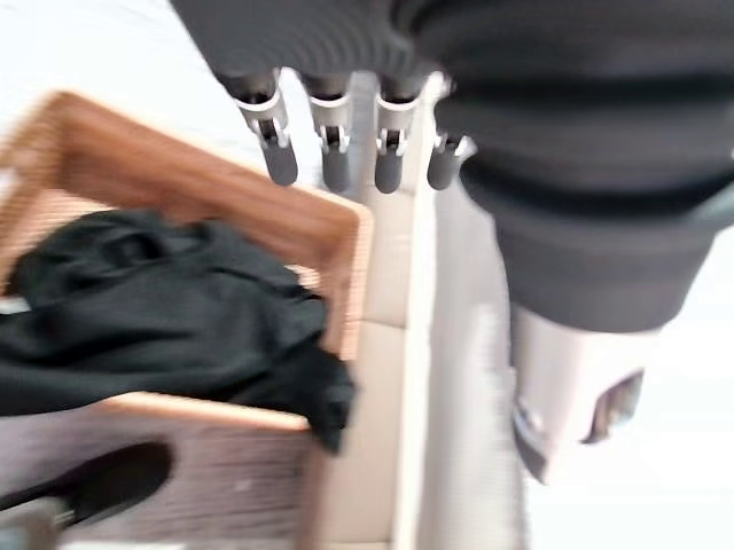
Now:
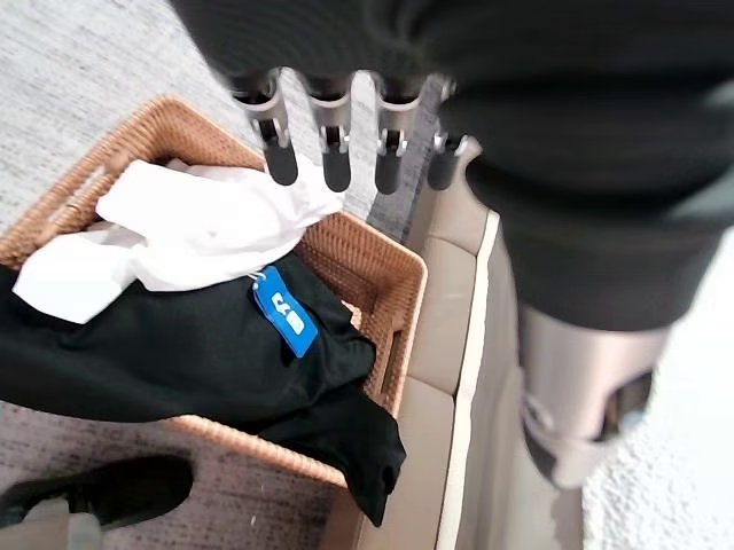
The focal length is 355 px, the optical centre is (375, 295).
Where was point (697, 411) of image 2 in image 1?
hidden
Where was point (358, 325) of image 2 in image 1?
[310, 285]
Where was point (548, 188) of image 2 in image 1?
on the gripper
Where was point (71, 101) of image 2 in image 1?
out of view
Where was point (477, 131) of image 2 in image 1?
on the gripper
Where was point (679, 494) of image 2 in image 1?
hidden
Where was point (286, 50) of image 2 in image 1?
on the gripper
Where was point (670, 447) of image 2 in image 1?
hidden
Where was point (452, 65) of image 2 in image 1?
on the gripper
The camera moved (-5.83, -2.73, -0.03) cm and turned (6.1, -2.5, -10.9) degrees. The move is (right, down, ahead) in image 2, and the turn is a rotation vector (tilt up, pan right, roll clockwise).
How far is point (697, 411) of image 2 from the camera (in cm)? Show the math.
Same point in image 1: hidden, so can't triangulate
Estimated depth ≈ 38.4 cm
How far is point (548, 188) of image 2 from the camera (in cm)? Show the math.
Same point in image 1: it moves with the camera, so can't triangulate
Estimated depth ≈ 6.3 cm
